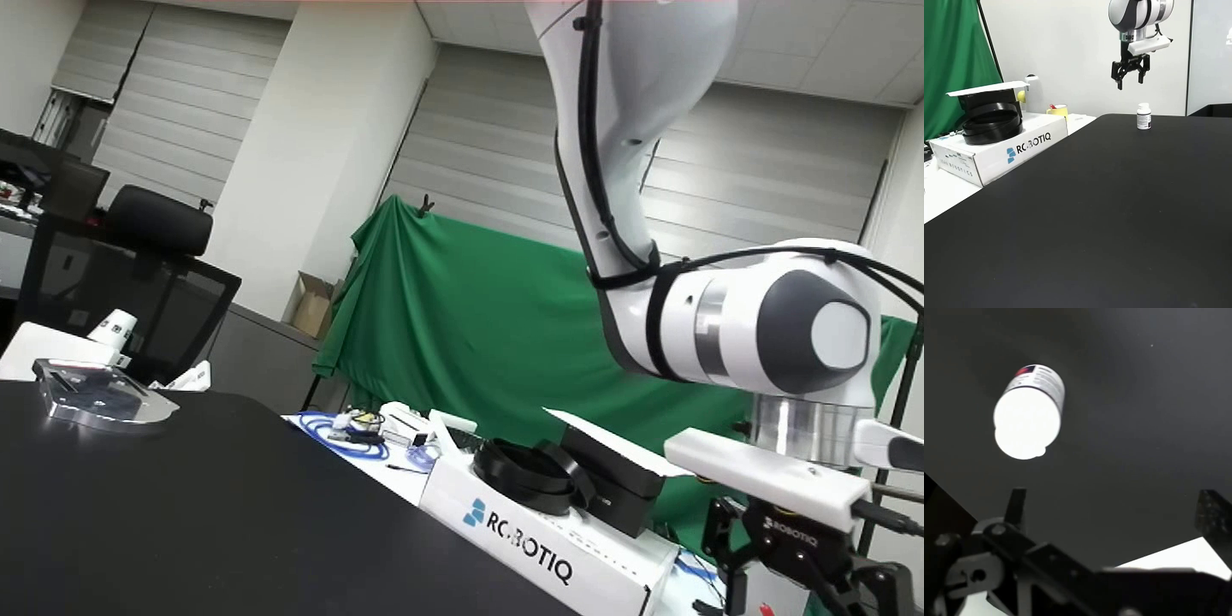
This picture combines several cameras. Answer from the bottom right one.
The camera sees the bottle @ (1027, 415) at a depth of 246 mm.
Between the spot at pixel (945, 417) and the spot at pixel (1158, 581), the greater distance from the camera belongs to the spot at pixel (945, 417).
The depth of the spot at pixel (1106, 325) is 287 mm.
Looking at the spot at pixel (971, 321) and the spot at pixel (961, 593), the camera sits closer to the spot at pixel (961, 593).
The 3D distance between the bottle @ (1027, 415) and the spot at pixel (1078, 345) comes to 97 mm.
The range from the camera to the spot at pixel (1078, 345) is 297 mm.
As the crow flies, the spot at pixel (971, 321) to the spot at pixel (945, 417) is 110 mm.
